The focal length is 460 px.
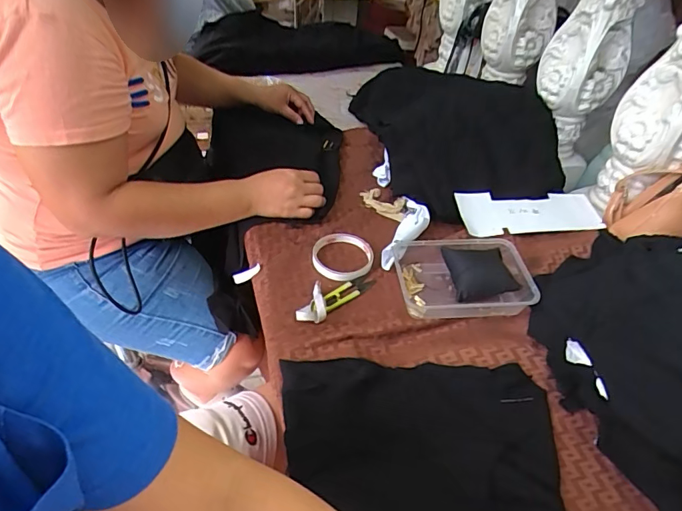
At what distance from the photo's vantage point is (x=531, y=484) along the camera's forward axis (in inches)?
17.70

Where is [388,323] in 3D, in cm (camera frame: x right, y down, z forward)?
(5.9, 8.5, 56.8)

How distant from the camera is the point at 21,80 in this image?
500mm

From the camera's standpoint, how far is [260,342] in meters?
0.82

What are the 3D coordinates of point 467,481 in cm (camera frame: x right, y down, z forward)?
(12.2, 21.8, 44.0)

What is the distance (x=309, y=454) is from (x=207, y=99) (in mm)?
750

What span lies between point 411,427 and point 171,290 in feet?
1.58

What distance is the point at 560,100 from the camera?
0.83m

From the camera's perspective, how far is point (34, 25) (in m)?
0.49

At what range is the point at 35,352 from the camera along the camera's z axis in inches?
9.09

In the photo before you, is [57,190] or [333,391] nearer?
[333,391]

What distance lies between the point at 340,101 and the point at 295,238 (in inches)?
19.61

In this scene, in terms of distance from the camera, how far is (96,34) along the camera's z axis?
1.785 ft

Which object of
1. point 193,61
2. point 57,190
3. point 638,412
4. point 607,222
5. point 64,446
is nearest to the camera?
point 64,446

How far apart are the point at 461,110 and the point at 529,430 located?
1.619ft

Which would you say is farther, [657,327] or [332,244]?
[332,244]

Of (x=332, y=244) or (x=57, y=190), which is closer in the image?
(x=57, y=190)

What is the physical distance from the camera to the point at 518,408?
51.6 cm

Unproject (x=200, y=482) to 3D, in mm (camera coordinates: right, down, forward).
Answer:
(-89, 144, 290)

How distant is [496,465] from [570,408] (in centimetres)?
12.5

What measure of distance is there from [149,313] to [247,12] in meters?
1.00

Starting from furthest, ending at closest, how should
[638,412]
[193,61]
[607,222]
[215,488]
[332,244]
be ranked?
[193,61], [607,222], [332,244], [638,412], [215,488]

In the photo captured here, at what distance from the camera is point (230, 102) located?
903mm
